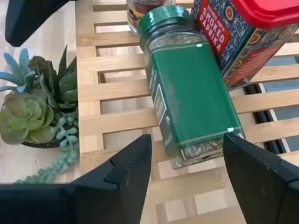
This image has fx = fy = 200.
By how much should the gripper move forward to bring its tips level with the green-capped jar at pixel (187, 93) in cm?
1.7 centimetres
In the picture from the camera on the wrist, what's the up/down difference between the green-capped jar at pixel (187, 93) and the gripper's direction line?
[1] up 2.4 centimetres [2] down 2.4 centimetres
1
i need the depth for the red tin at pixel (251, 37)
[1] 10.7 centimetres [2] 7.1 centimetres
1
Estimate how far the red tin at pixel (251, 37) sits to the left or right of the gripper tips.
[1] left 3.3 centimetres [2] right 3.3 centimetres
2
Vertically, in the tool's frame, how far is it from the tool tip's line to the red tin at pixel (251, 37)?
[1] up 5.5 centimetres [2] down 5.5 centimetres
1
